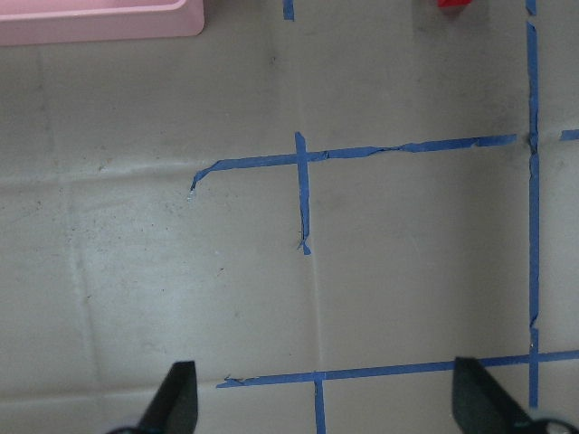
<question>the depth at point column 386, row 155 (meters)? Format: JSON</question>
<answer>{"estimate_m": 0.434}</answer>
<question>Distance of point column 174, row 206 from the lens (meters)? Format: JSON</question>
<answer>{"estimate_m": 0.441}</answer>
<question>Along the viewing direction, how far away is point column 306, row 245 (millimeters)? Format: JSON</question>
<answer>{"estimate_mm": 448}</answer>
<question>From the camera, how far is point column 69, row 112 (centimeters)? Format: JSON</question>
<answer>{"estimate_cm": 42.6}</answer>
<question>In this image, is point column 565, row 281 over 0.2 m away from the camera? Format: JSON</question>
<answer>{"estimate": true}</answer>
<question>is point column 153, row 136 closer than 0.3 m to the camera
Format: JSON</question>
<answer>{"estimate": false}</answer>
